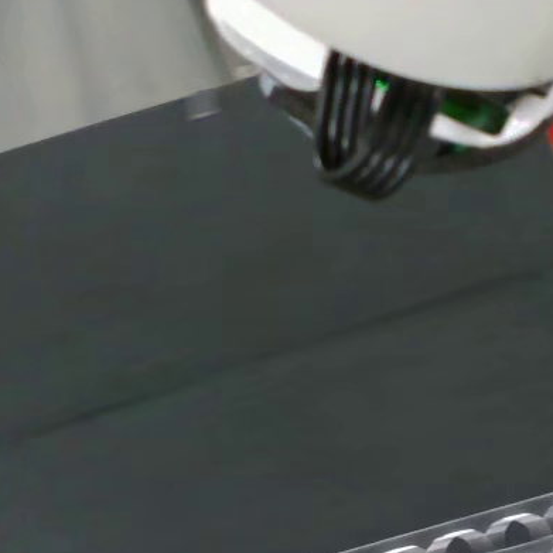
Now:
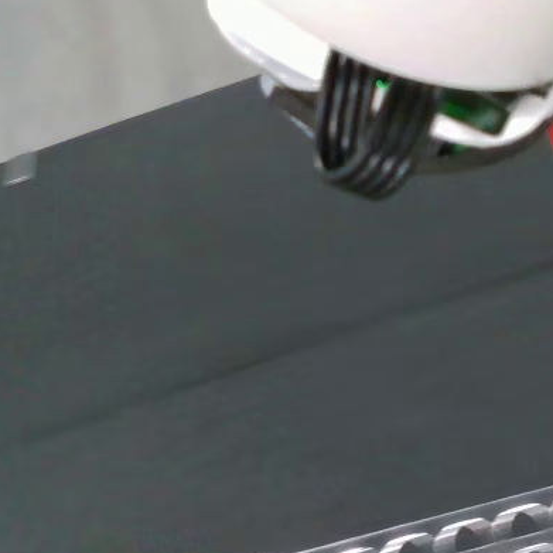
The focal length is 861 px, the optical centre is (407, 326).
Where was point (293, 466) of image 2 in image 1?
[119, 521]
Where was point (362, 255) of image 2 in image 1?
[211, 299]
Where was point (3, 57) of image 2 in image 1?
out of view
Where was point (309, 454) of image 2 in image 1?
[136, 509]
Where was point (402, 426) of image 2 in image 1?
[236, 478]
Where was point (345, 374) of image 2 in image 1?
[183, 423]
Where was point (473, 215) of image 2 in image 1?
[325, 261]
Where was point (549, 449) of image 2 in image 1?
[381, 501]
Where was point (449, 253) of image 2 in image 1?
[298, 299]
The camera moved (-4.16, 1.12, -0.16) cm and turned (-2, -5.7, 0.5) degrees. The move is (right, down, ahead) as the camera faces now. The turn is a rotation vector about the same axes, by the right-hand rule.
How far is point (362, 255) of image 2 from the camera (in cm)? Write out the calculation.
Match in image 1: (211, 299)
Lens distortion: small
With the camera's turn undone = (211, 299) rotated by (2, 5.7, -0.5) degrees = (299, 271)
Shift in x = 299 - 362 = -63 px
Pixels from centre = 299 - 407 = -108 px
Depth = (focal length * move right - pixels from centre * move ahead) / shift = (861 * (-4.16) - (-108) * (-0.16)) / (-63) = (-3581.76 - 17.28) / (-63) = -3599.04 / (-63) = 57.1 cm
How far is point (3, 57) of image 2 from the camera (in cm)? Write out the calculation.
Match in image 1: out of view, so can't triangulate
Depth: about 111.4 cm
